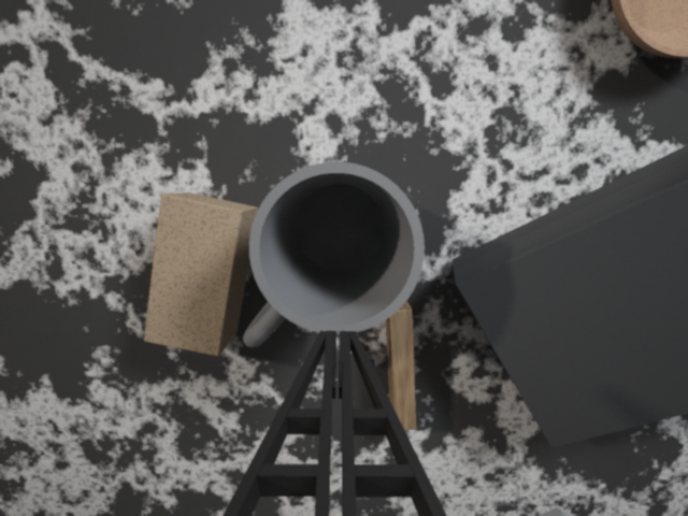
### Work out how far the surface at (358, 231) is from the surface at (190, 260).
11.0 cm.

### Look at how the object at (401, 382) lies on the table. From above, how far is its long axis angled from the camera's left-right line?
86 degrees.

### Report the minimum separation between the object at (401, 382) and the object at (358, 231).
2.6 cm.

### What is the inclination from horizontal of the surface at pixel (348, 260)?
0 degrees.

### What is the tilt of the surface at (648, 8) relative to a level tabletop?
0 degrees.

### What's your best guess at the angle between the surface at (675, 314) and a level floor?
15 degrees.

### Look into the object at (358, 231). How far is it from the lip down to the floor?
9.1 cm.

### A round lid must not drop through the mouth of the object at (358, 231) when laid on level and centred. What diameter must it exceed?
6.9 cm.

